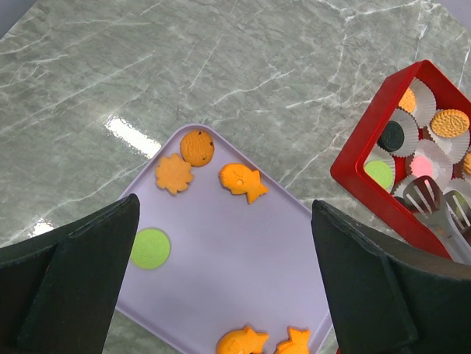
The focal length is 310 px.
Does reaching the pink cookie near (421, 167) mean moving the hand left or right?
To grasp the pink cookie near (421, 167), the jaws have to slide right.
what's the side-to-side gap from the fingers to the tray near (241, 266)
Seen from the wrist camera, the tray near (241, 266) is offset from the fingertips by 0.5 inches right.
Going 4 inches along the direction the fingers point: short of the pink cookie near (421, 167) still? (yes/no)
yes
Must the jaws be moved left so they line up with the green cookie near (149, 254)? (yes/no)
yes
So how far away from us is the tray near (241, 266) in this picture?
By my estimate, the tray near (241, 266) is 14.6 inches from the camera.
What's the camera depth reading for the green cookie near (149, 254)?
By my estimate, the green cookie near (149, 254) is 13.3 inches from the camera.
